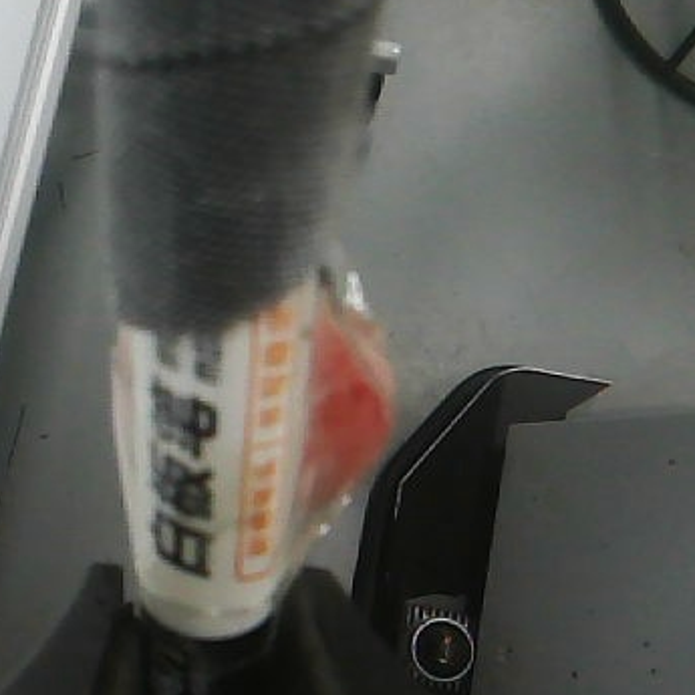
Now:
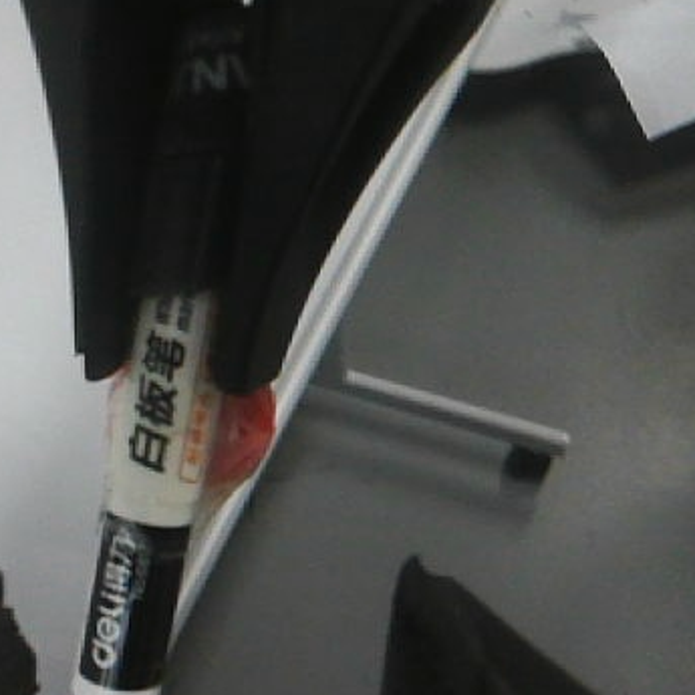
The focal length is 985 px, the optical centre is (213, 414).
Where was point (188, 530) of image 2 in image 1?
moved
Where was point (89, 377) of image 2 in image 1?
moved
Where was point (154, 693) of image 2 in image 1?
moved
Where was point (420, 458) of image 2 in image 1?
hidden
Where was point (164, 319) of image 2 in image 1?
moved
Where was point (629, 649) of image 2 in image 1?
[479, 269]
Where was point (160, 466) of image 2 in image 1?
moved
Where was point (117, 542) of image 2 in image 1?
moved
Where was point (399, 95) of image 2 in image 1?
moved
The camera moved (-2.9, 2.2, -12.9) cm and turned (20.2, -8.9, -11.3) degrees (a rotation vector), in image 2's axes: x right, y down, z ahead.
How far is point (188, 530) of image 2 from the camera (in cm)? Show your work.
In image 1: it moved, so can't triangulate
Estimated depth: about 15.0 cm
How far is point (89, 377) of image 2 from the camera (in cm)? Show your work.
In image 1: it moved, so can't triangulate
Estimated depth: about 14.8 cm
